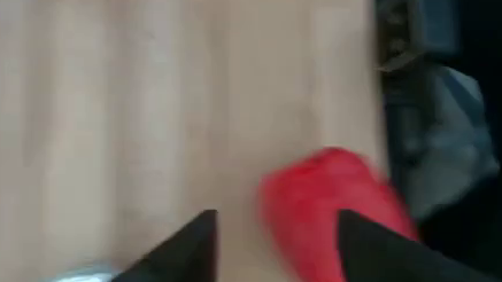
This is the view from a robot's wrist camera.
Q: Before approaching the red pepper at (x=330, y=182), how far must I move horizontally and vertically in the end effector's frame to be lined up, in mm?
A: The in-plane displacement from the gripper axis to the red pepper at (x=330, y=182) amounts to 40 millimetres to the right and 32 millimetres down.
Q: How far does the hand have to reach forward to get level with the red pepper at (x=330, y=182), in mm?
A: Approximately 102 millimetres.
